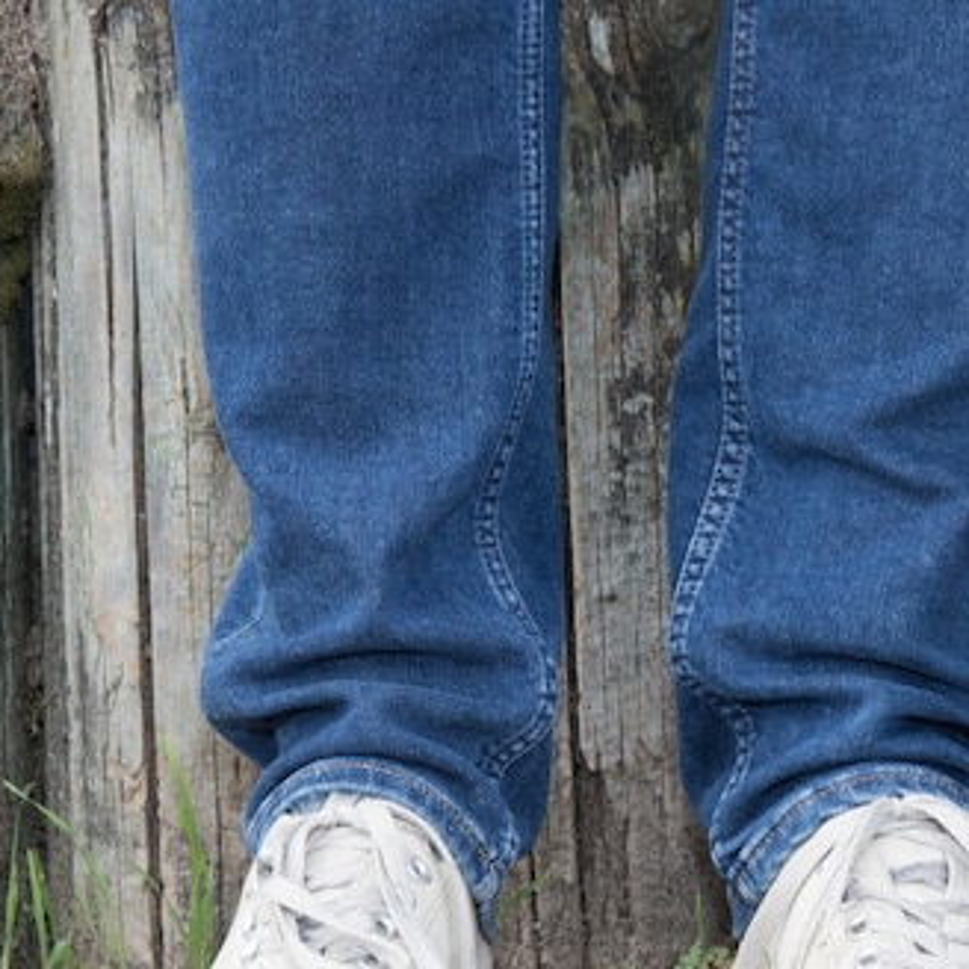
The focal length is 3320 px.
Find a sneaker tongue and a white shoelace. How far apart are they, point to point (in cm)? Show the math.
Sneaker tongue: at (338, 890), depth ~ 104.8 cm
White shoelace: at (908, 929), depth ~ 103.8 cm
Offset in the image plane ~ 18.0 cm
Depth offset = 104.8 - 103.8 = 1.0 cm
Straight-line distance = sqrt(offset in the image plane**2 + depth offset**2) = sqrt(18.0**2 + 1.0**2) = 18.0 cm
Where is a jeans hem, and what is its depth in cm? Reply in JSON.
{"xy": [828, 807], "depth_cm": 108.8}
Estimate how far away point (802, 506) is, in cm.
110.4
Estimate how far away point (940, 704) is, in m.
1.099
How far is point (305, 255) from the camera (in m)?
1.060
